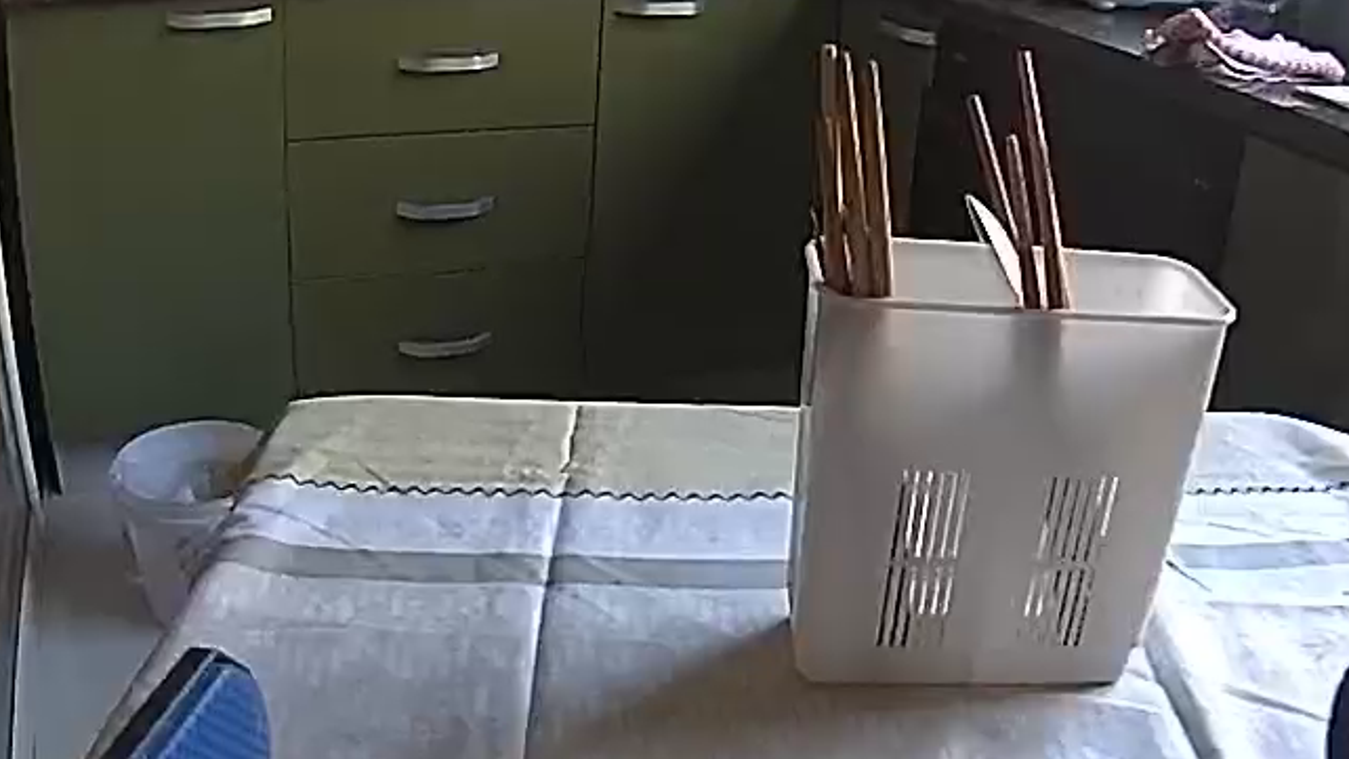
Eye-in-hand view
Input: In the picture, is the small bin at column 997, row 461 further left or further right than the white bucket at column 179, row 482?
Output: right
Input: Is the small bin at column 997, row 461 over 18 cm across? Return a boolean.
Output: false
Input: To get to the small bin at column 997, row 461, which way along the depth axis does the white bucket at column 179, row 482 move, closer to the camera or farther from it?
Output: closer
